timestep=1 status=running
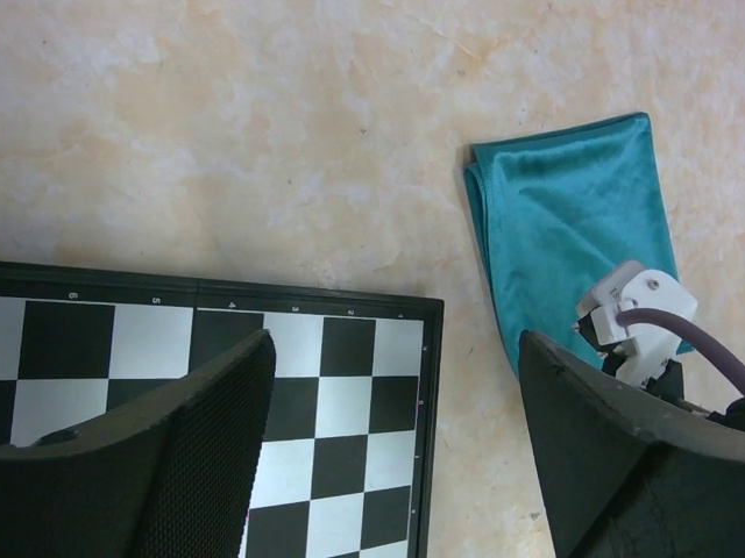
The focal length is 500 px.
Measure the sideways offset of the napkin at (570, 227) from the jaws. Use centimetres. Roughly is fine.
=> right by 15
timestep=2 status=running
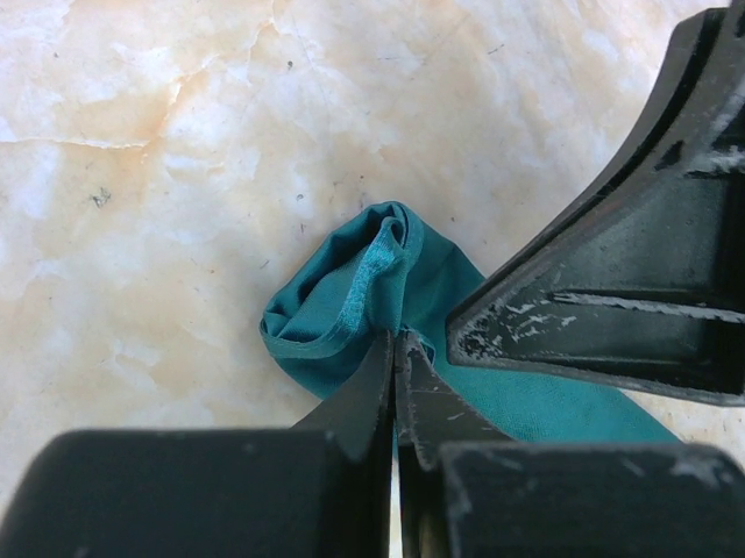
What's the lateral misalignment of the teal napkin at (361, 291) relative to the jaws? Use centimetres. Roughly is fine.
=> left by 1
